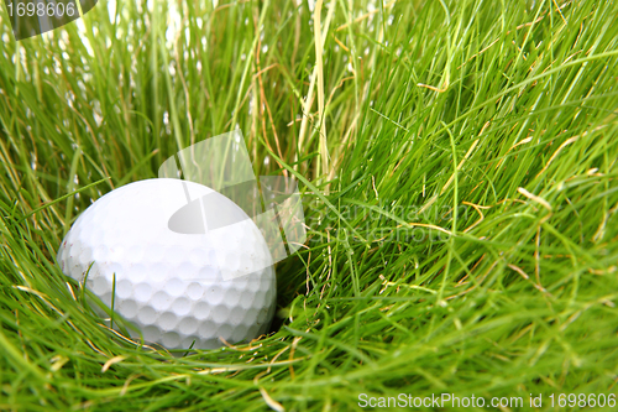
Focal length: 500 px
- The golf ball at <173, 267> less wide than 0.097 metres?
[A] No
[B] Yes
- [B]
- What's the distance from my viewpoint to the golf ball at <173, 267>?
[A] 0.147 metres
[B] 0.226 metres
[C] 0.348 metres
[D] 0.096 metres
- [D]
